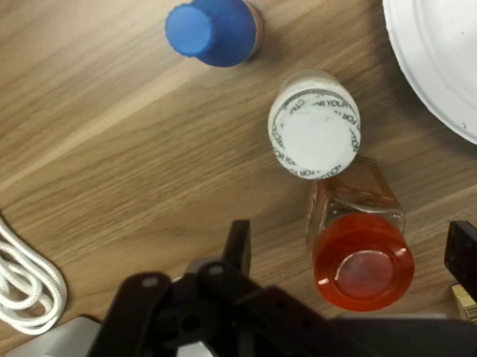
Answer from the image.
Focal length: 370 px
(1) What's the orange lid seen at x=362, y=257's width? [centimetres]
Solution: 4.1 cm.
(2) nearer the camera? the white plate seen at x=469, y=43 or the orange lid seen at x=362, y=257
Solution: The orange lid.
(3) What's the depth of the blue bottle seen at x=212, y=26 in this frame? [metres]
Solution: 0.124 m.
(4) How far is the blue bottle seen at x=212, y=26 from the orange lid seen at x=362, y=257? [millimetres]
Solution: 104 mm.
